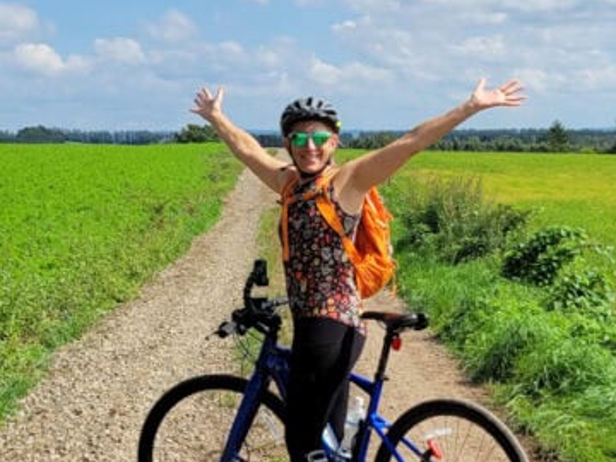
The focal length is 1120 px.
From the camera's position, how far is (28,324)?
44.9ft

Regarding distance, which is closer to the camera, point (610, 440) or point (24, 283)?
point (610, 440)

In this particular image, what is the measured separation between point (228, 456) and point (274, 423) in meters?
0.32

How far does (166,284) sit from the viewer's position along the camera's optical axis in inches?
731

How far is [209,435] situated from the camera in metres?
6.53

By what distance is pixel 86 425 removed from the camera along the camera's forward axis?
9.24 metres

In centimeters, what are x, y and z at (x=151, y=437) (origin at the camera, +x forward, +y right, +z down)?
(633, -88, 117)

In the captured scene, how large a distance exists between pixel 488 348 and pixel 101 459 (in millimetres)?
4927

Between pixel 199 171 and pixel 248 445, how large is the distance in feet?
159

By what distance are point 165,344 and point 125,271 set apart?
255 inches

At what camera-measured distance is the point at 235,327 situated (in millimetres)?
5827

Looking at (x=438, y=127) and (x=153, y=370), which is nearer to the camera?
(x=438, y=127)

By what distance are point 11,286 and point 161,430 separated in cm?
914

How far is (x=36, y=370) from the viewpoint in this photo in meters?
11.3

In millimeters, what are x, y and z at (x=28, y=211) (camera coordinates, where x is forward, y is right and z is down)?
(26645, -6590, -444)

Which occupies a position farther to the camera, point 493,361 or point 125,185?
point 125,185

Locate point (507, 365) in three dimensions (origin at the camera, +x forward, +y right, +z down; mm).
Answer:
(11222, 2018, 1364)

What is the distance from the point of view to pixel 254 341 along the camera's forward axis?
40.0 ft

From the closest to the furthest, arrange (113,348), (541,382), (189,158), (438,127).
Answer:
(438,127)
(541,382)
(113,348)
(189,158)

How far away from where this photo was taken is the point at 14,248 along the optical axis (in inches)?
755

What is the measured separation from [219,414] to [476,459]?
1511 mm

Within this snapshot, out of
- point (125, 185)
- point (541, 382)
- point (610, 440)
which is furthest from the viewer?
point (125, 185)

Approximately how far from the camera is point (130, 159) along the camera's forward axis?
65.4 m
